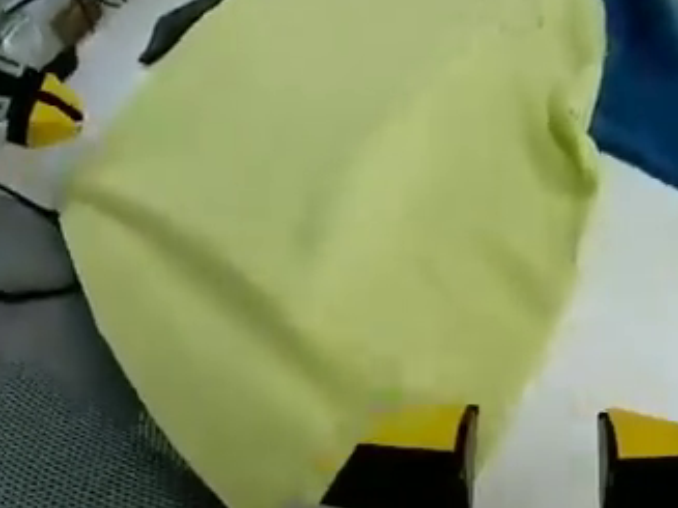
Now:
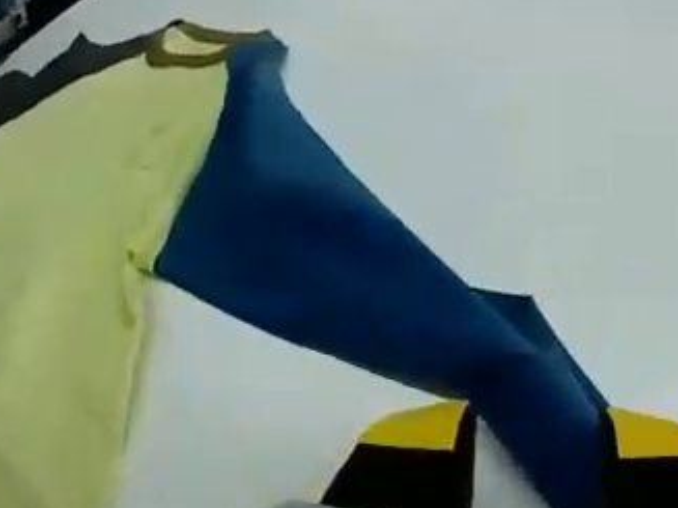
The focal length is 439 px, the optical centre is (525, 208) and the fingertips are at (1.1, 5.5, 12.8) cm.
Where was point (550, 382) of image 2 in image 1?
out of view
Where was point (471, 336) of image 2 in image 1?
out of view
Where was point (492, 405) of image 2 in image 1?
out of view
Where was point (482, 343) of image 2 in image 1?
out of view
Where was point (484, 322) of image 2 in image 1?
out of view
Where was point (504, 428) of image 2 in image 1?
out of view
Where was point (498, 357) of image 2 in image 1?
out of view
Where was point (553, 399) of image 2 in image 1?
out of view
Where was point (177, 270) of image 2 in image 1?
[617, 139]
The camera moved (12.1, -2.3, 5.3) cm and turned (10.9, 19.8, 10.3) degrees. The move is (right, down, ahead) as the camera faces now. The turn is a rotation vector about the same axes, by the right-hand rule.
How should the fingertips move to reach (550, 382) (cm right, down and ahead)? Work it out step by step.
Match in image 1: out of view, so can't triangulate
Depth by eye ≈ 13.5 cm
Right of the camera ≈ 0.8 cm
Down from the camera ≈ 5.7 cm
From the fingertips = (right, down, depth) - fingertips = (0.8, 5.7, 13.5) - (1.1, 5.5, 12.8) = (-0.3, 0.2, 0.7) cm
If I closed now, would that point be between the fingertips? maybe
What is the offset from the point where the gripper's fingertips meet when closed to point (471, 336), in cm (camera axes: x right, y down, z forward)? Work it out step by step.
Match in image 1: out of view, so can't triangulate
Depth by eye ≈ 15.1 cm
Right of the camera ≈ -1.9 cm
Down from the camera ≈ 4.6 cm
From the fingertips = (right, down, depth) - fingertips = (-1.9, 4.6, 15.1) - (1.1, 5.5, 12.8) = (-3.0, -0.9, 2.3) cm
If I closed now, would that point be between the fingertips? no
